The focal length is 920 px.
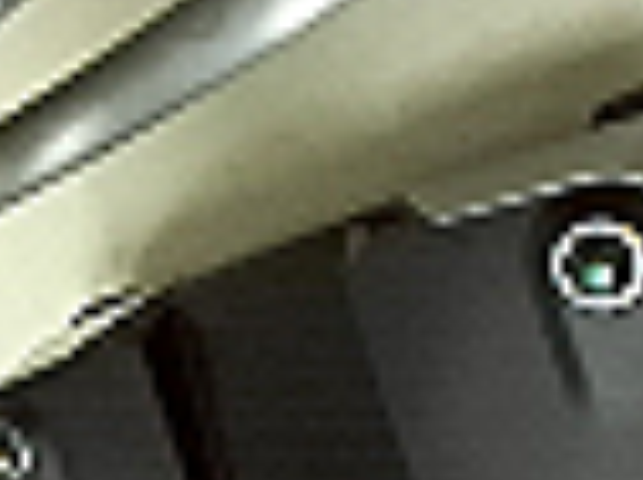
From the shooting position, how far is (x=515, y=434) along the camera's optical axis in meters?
0.590

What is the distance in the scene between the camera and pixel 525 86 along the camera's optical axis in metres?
0.830

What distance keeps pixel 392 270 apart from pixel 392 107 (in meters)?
0.305

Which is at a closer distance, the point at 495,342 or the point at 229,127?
the point at 495,342

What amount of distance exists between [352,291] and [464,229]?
9.2 cm

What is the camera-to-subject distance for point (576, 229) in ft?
1.807

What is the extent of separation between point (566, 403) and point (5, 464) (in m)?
0.489

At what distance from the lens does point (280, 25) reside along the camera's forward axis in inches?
8.27

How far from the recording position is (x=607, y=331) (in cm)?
55.8

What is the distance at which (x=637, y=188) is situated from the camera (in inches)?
21.33

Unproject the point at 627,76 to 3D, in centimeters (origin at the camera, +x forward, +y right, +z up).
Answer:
(79.3, 26.6, 14.1)

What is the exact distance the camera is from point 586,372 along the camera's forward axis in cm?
56.5

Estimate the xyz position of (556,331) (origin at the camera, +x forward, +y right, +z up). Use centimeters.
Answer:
(57.2, 14.8, -5.8)

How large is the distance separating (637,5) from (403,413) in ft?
1.356

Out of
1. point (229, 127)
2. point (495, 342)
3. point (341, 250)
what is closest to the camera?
point (495, 342)

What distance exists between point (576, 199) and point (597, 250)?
0.112 feet

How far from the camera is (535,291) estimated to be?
575 millimetres

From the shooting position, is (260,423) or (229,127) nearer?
(260,423)

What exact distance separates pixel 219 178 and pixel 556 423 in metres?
0.513

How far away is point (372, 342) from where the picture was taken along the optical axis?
0.631 metres

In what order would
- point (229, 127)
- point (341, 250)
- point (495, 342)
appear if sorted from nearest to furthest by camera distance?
point (495, 342), point (341, 250), point (229, 127)

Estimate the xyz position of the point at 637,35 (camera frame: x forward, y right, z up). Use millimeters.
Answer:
(784, 271, 174)
